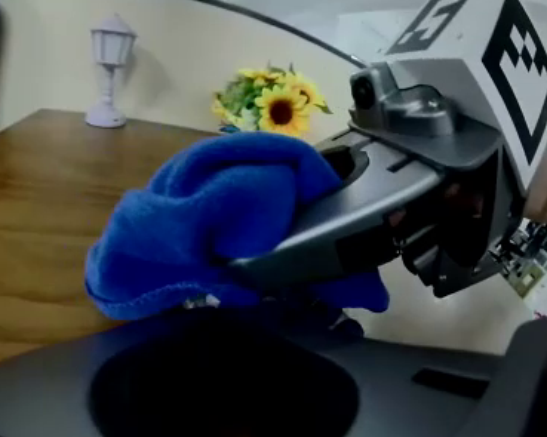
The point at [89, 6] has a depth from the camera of 21 cm.
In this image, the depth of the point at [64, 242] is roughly 12 cm.
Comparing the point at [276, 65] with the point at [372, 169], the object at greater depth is the point at [276, 65].
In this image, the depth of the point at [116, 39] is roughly 22 cm.
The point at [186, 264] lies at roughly 9 cm from the camera.
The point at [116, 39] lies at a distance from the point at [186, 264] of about 38 cm.
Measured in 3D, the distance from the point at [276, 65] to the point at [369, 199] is 47 cm.
